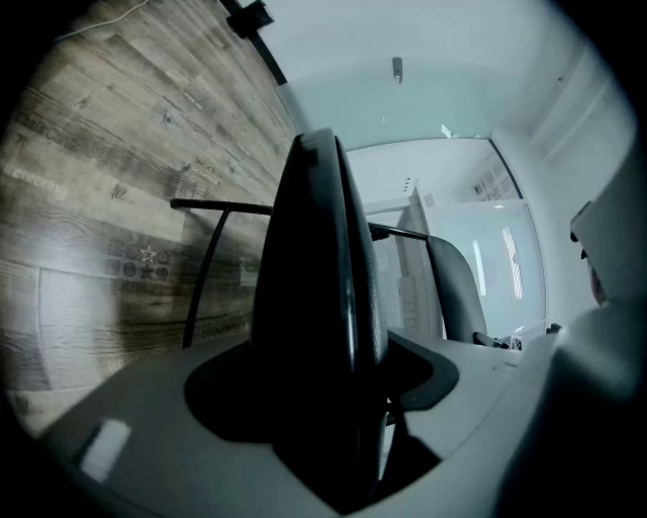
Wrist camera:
Is it more than 9 inches from the camera to the spot at <183, 274>? Yes or no? -> yes
Estimate the extra distance from the camera to the spot at <404, 161> compared with the spot at <438, 225>. -> 34.3 inches
Please determine how far apart the spot at <438, 225> and the spot at <193, 280> are. -> 62.5 inches
Which has the larger distance to the camera, the spot at <361, 186> or the spot at <193, 280>? -> the spot at <361, 186>
